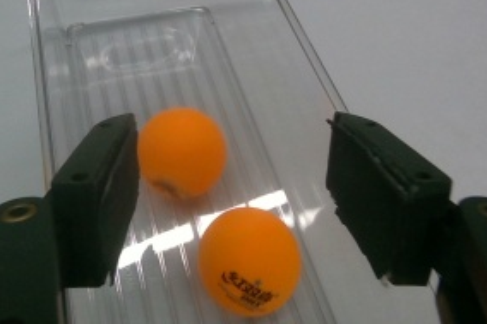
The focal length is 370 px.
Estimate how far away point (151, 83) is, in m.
0.213
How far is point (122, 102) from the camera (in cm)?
20.5
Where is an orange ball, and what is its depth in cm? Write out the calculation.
Location: (249, 256)
Edge pixels: (199, 262), (300, 262)
Apparent size = 300 - 199 = 101 px
Actual size: about 3.8 cm
Distance from the camera = focal length * actual size / apparent size = 370 * 3.8 / 101 = 13.9 cm
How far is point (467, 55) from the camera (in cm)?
24.4
